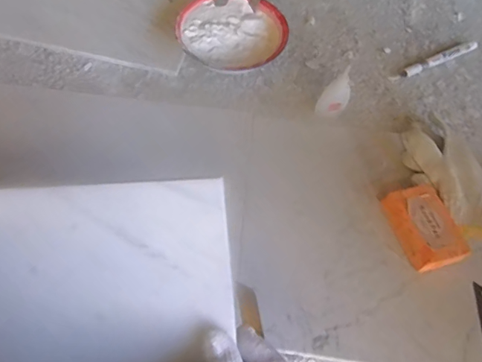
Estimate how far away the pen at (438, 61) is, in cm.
70.2
